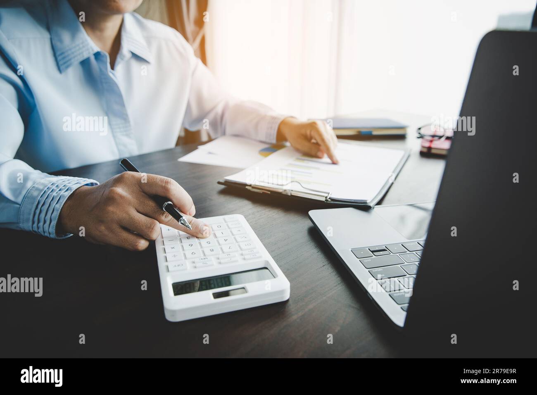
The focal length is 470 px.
Tell me the distance from the viewpoint to the black pen. Report lengths in millimeters.
549 millimeters

From where this photo was taken, how far away is the eyeglasses? Report lengths in millimeters.
919 millimeters

how wide would u say the black pen is
Report lengths in millimeters.
9 millimeters

In the actual world, the laptop keyboard at (x=393, y=267) is how far from the clipboard at (x=317, y=193)? Report lengths in millimeters.
204 millimeters

From where the camera stands, is the document with chart at (x=324, y=174) or the laptop keyboard closer?
The laptop keyboard

is the white calculator thinner than 40 millimeters across
Answer yes or no.
No

